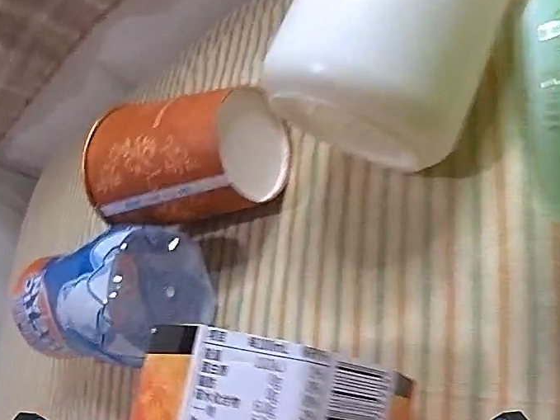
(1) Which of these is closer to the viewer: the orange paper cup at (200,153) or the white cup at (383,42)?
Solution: The white cup.
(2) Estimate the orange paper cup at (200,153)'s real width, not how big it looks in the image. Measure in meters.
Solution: Around 0.055 meters.
